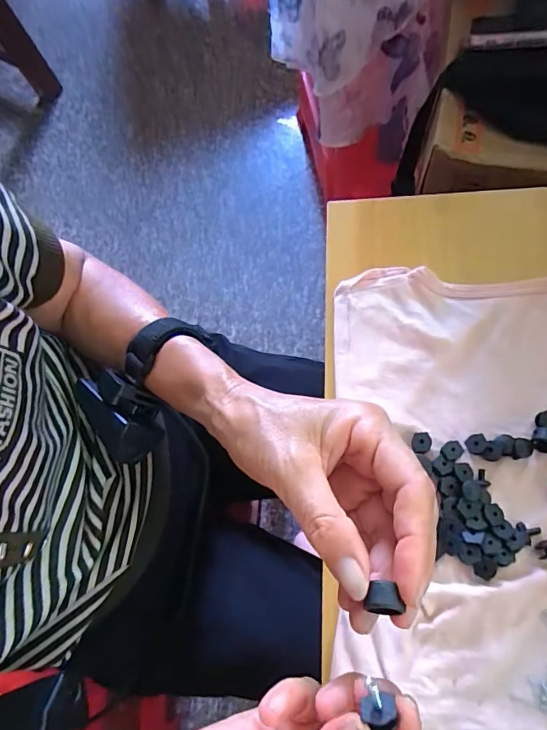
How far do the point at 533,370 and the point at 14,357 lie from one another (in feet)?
1.072

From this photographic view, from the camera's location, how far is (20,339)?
0.258 m

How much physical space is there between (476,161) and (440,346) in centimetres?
22.9

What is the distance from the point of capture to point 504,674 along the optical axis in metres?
0.241

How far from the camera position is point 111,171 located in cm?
112.1

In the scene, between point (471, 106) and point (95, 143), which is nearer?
point (471, 106)

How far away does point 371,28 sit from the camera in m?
0.600

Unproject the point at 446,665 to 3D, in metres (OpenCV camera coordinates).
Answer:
(0.107, 0.185, 0.247)

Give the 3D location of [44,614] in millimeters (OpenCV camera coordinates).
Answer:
(-144, 160, 272)

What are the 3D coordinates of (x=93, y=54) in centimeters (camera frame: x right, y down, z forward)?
(-46.1, -79.2, 129.8)

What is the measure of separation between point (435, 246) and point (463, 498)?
0.726ft

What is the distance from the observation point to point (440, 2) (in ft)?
1.882

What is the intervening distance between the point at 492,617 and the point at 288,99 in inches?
45.49

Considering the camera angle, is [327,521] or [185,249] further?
[185,249]

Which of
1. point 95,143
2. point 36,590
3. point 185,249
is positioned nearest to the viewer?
point 36,590

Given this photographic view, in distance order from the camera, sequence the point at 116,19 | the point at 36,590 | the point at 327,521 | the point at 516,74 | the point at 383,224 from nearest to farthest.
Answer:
1. the point at 327,521
2. the point at 36,590
3. the point at 383,224
4. the point at 516,74
5. the point at 116,19

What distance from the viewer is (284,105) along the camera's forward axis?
1.096 meters

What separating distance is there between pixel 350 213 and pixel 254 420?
0.241 metres

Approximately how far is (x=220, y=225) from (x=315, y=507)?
0.943 m

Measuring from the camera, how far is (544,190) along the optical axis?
35.6cm

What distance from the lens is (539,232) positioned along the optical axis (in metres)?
0.371

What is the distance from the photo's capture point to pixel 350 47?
2.039ft

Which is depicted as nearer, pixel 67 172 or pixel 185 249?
pixel 185 249
